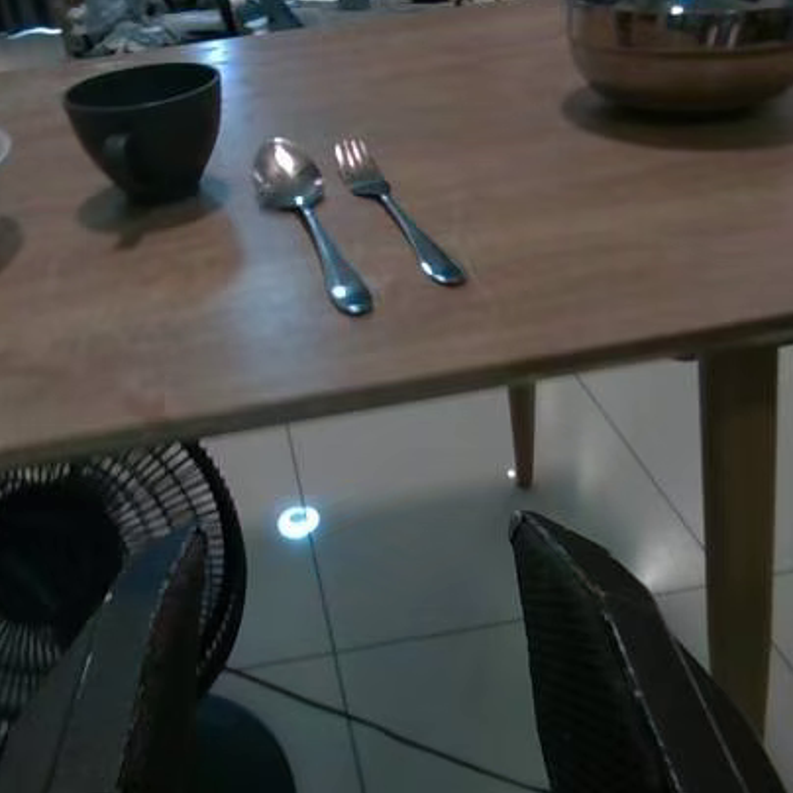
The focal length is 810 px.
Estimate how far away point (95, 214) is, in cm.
50.4
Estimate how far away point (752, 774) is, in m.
0.068
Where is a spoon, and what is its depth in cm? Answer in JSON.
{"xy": [283, 171], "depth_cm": 48.4}
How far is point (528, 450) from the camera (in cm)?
132.9
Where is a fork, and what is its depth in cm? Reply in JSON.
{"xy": [358, 167], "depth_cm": 51.4}
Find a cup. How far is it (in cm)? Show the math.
Position in the image: (144, 122)
Endpoints: (75, 132), (216, 132)
Apparent span = 216 - 75 = 141 px
Physical span ≈ 8.2 cm
Distance = focal length · physical span / apparent span = 810 · 8.2 / 141 = 47.1 cm
